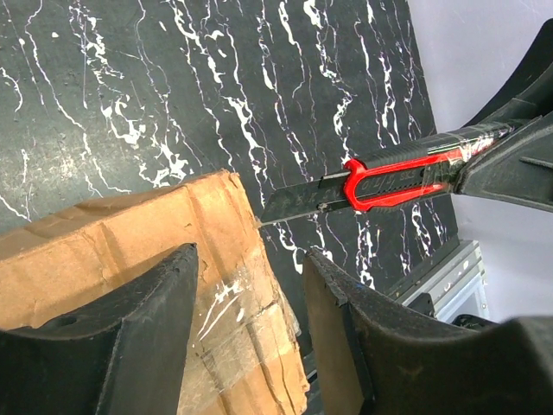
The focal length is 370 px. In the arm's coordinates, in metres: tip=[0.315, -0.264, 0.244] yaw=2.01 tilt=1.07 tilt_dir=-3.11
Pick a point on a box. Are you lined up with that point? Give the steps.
Box: pixel (16, 280)
Going straight down, the gripper lands at: (225, 253)
Gap right in the picture ≈ -0.077 m
Gap up in the picture ≈ -0.007 m
Picture right, in the arm's axes = (cos(yaw), sin(yaw)) = (cos(2.01), sin(2.01)) = (-0.425, 0.905)
Picture up, in the arm's axes = (-sin(yaw), cos(yaw)) = (-0.905, -0.425)
Move = gap right × picture right + gap up × picture up = -0.077 × (-0.425, 0.905) + (-0.007) × (-0.905, -0.425) = (0.039, -0.067) m
Goal = tip + move = (0.315, -0.264) + (0.039, -0.067) = (0.354, -0.331) m
Distance to move = √(0.039² + (-0.067)²) = 0.078 m
Lined up (within 0.02 m)? 0.078 ≥ 0.02, so no
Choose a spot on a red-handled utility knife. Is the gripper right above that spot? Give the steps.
Red-handled utility knife: pixel (409, 172)
Going straight down, the gripper lands at: (225, 253)
Gap right in the picture ≈ 0.084 m
Gap up in the picture ≈ 0.039 m
Picture right, in the arm's axes = (cos(yaw), sin(yaw)) = (cos(2.01), sin(2.01)) = (-0.425, 0.905)
Picture up, in the arm's axes = (-sin(yaw), cos(yaw)) = (-0.905, -0.425)
Move = gap right × picture right + gap up × picture up = 0.084 × (-0.425, 0.905) + 0.039 × (-0.905, -0.425) = (-0.071, 0.059) m
Goal = tip + move = (0.315, -0.264) + (-0.071, 0.059) = (0.244, -0.205) m
Distance to move = √((-0.071)² + 0.059²) = 0.092 m
Lined up (within 0.02 m)? 0.092 ≥ 0.02, so no
